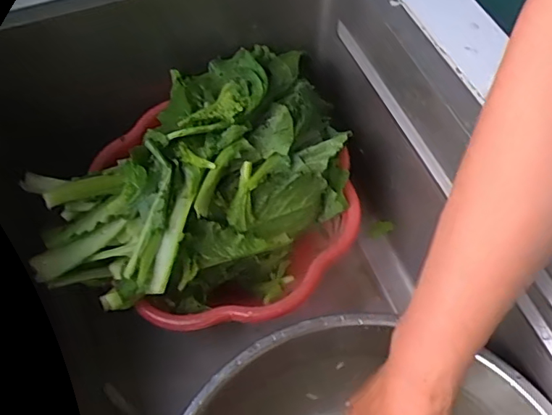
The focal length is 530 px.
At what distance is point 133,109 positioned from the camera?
1.996ft

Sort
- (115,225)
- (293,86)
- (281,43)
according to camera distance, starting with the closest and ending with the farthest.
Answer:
1. (115,225)
2. (293,86)
3. (281,43)

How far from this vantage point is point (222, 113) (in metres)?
0.426

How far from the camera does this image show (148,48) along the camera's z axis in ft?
1.724

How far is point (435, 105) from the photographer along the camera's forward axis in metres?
0.393

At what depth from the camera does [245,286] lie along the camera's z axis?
51.5cm

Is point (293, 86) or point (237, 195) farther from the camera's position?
point (293, 86)

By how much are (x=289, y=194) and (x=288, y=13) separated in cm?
17.9

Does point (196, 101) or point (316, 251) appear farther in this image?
point (316, 251)

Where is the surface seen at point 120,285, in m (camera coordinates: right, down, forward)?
(-0.119, 0.060, 0.408)

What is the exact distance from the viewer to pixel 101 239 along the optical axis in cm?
43.0

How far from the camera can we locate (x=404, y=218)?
0.509 m

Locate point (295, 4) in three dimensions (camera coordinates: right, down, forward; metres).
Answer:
(0.019, -0.192, 0.502)

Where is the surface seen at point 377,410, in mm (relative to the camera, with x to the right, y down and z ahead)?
(63, 127, 333)

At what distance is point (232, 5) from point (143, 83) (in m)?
0.140

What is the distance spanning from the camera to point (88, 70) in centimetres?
52.9

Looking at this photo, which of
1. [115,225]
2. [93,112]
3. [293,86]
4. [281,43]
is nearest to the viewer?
[115,225]

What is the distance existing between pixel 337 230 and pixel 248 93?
15.1 cm

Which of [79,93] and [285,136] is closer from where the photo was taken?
[285,136]

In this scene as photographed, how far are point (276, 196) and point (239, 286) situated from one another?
4.17 inches

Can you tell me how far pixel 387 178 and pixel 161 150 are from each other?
0.747ft

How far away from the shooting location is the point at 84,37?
0.485 meters

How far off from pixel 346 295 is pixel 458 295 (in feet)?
0.816
